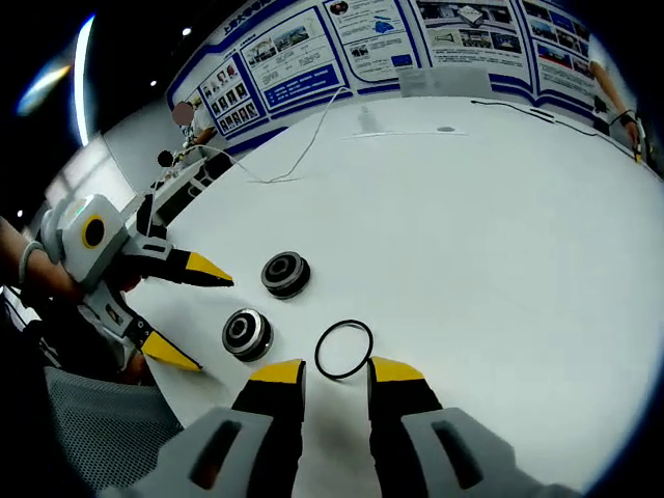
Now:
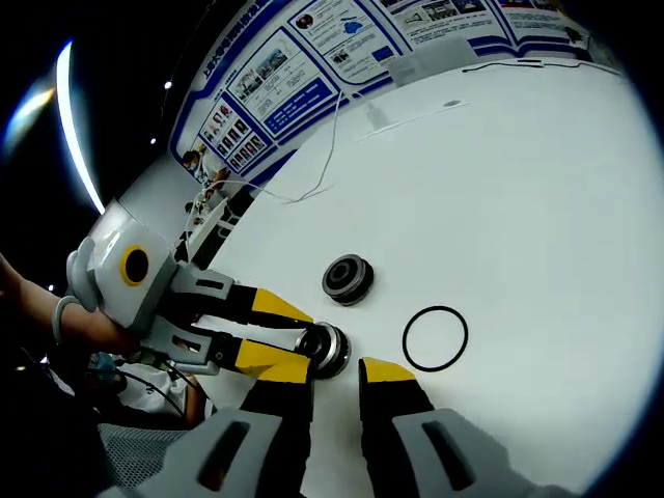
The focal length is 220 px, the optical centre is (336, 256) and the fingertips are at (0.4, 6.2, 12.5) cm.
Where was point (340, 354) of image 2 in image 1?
[262, 342]
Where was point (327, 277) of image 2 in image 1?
[266, 269]
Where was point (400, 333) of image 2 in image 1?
[318, 336]
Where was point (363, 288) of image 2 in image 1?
[297, 287]
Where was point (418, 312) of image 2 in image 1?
[339, 321]
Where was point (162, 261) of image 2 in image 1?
[115, 233]
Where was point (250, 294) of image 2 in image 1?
[185, 256]
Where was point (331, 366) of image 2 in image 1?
[251, 351]
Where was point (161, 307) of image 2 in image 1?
[107, 272]
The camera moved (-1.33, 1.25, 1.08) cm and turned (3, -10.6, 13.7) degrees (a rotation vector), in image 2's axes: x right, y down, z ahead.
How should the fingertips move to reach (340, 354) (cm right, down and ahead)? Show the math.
Match in image 1: (262, 342)
Lens distortion: too large to triangulate
Depth: about 14.1 cm
Right of the camera: about 0.3 cm
Down from the camera: about 6.8 cm
Offset = (right, down, depth) - fingertips = (0.3, 6.8, 14.1) - (0.4, 6.2, 12.5) = (-0.1, 0.6, 1.6) cm
Between the fingers? no
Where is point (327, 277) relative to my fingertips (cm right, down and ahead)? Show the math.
Match in image 1: (266, 269)
Lens distortion: too large to triangulate
Depth: about 19.3 cm
Right of the camera = (x - centre x) * depth / focal length = (327 - 336) * 19.3 / 220 = -0.8 cm
Down from the camera = (y - centre y) * depth / focal length = (277 - 256) * 19.3 / 220 = 1.8 cm
Offset = (right, down, depth) - fingertips = (-0.8, 1.8, 19.3) - (0.4, 6.2, 12.5) = (-1.2, -4.4, 6.8) cm
Between the fingers? no
